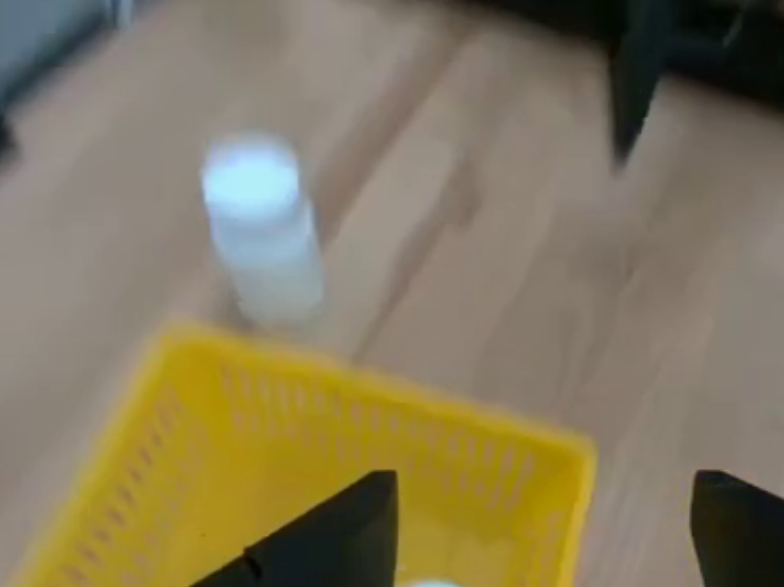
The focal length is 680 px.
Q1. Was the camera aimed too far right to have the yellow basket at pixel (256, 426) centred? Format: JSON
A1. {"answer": "yes"}

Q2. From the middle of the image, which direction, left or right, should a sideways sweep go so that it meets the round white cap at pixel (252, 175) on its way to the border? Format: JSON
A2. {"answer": "left"}

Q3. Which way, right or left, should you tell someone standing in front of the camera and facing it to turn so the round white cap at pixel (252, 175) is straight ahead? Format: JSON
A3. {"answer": "right"}

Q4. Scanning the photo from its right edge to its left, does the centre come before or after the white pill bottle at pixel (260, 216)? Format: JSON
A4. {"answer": "before"}

